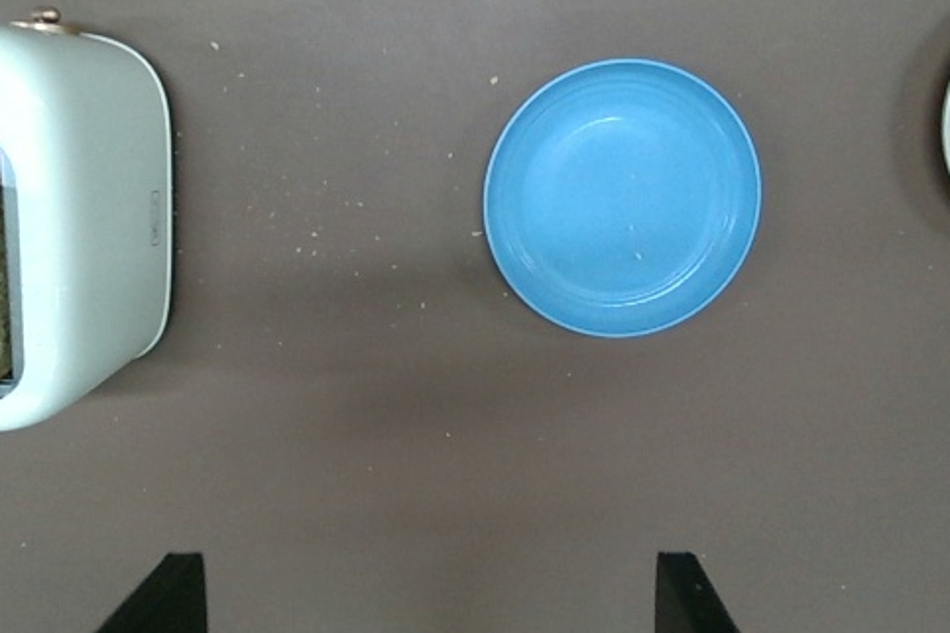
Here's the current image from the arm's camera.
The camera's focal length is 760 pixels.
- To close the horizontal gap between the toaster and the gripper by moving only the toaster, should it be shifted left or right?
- Right.
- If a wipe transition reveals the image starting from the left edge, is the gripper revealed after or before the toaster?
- After.
